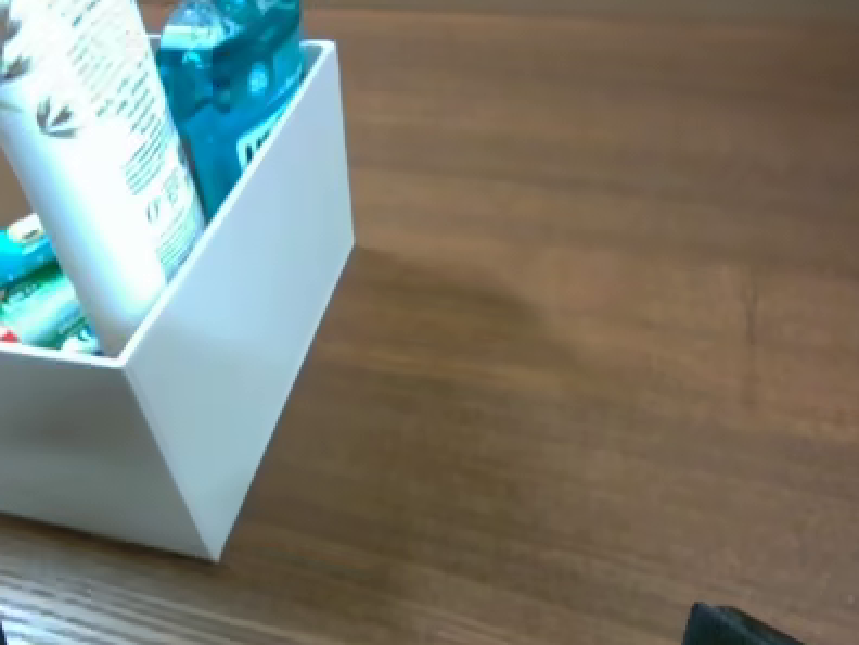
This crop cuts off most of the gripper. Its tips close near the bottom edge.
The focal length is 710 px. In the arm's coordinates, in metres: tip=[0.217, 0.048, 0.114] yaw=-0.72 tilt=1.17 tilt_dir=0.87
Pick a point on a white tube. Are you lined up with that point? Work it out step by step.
White tube: pixel (77, 118)
Spot straight below the gripper: below the image
Gap right in the image ≈ -0.069 m
Gap up in the image ≈ 0.123 m
Image right, in the arm's axes = (cos(yaw), sin(yaw)) = (cos(-0.72), sin(-0.72)) = (0.752, -0.659)
Image up, in the arm's axes = (-sin(yaw), cos(yaw)) = (0.659, 0.752)
Move = gap right × image right + gap up × image up = -0.069 × (0.752, -0.659) + 0.123 × (0.659, 0.752) = (0.029, 0.138) m
New position = tip + move = (0.217, 0.048) + (0.029, 0.138) = (0.246, 0.186) m
Length of the move = √(0.029² + 0.138²) = 0.141 m
Lined up (within 0.02 m)? 0.141 ≥ 0.02, so no
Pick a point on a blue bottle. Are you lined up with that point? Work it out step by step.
Blue bottle: pixel (226, 74)
Spot straight below the gripper: below the image
Gap right in the image ≈ -0.045 m
Gap up in the image ≈ 0.188 m
Image right, in the arm's axes = (cos(yaw), sin(yaw)) = (cos(-0.72), sin(-0.72)) = (0.752, -0.659)
Image up, in the arm's axes = (-sin(yaw), cos(yaw)) = (0.659, 0.752)
Move = gap right × image right + gap up × image up = -0.045 × (0.752, -0.659) + 0.188 × (0.659, 0.752) = (0.090, 0.171) m
New position = tip + move = (0.217, 0.048) + (0.090, 0.171) = (0.307, 0.219) m
Length of the move = √(0.090² + 0.171²) = 0.193 m
Lined up (within 0.02 m)? 0.193 ≥ 0.02, so no
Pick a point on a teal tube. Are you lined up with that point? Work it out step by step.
Teal tube: pixel (1, 281)
Spot straight below the gripper: below the image
Gap right in the image ≈ -0.159 m
Gap up in the image ≈ 0.190 m
Image right, in the arm's axes = (cos(yaw), sin(yaw)) = (cos(-0.72), sin(-0.72)) = (0.752, -0.659)
Image up, in the arm's axes = (-sin(yaw), cos(yaw)) = (0.659, 0.752)
Move = gap right × image right + gap up × image up = -0.159 × (0.752, -0.659) + 0.190 × (0.659, 0.752) = (0.006, 0.248) m
New position = tip + move = (0.217, 0.048) + (0.006, 0.248) = (0.223, 0.296) m
Length of the move = √(0.006² + 0.248²) = 0.248 m
Lined up (within 0.02 m)? 0.248 ≥ 0.02, so no
